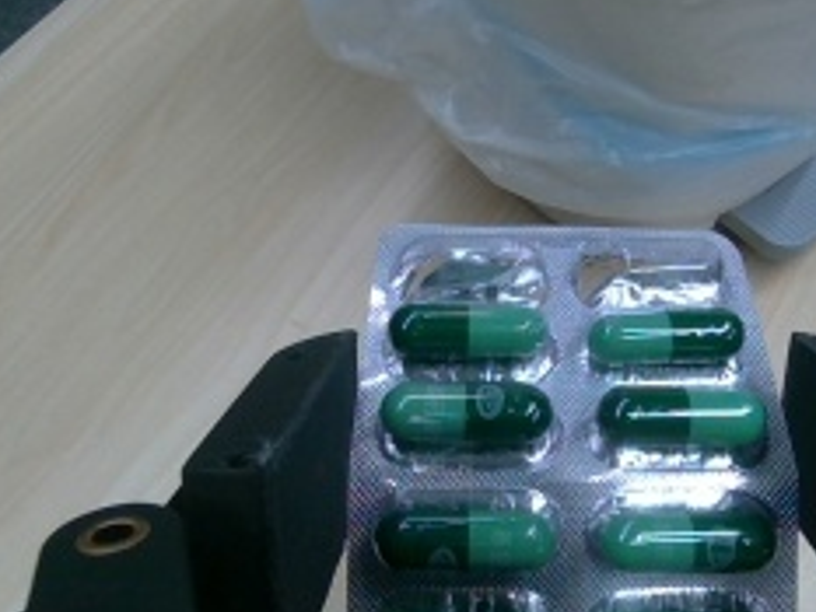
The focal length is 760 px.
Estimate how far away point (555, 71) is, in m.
0.228
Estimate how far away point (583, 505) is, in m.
0.081
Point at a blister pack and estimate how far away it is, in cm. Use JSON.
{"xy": [569, 494], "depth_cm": 8.1}
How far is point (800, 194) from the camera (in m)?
0.308
